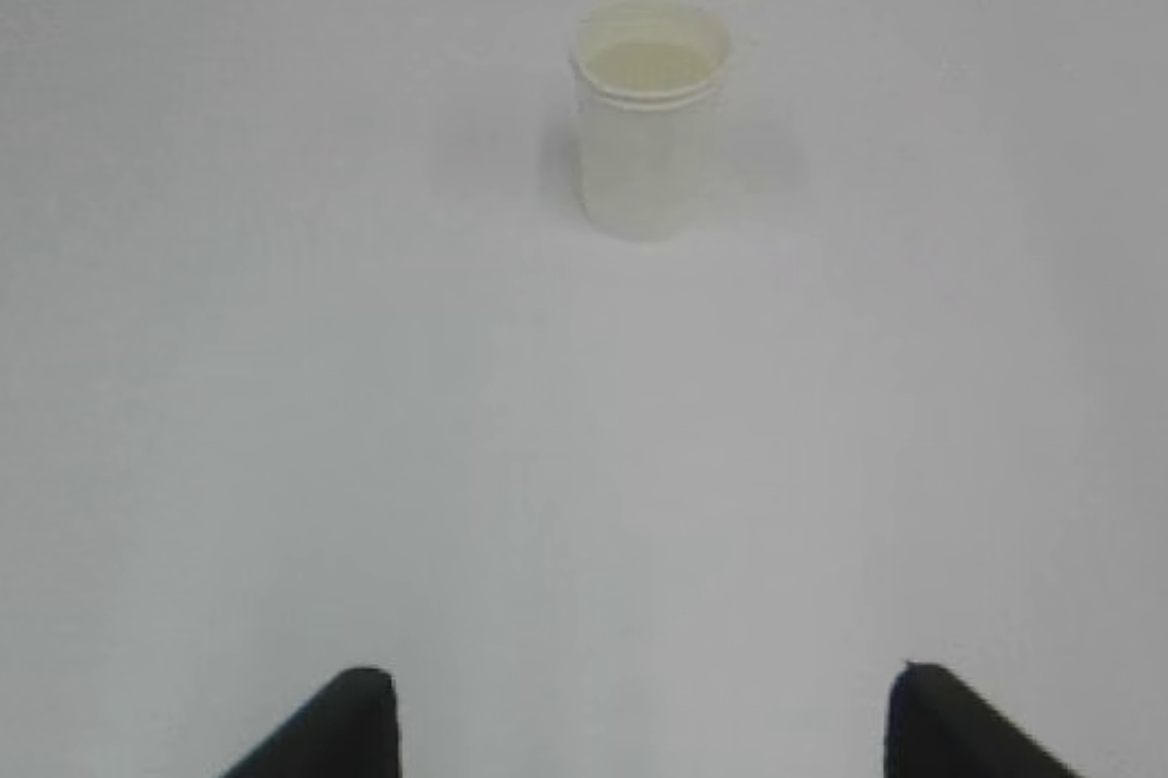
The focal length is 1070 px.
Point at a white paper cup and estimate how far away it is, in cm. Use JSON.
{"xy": [650, 57], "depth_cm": 46.7}
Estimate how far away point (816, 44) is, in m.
0.61
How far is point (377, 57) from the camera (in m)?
0.58
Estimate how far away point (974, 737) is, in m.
0.10
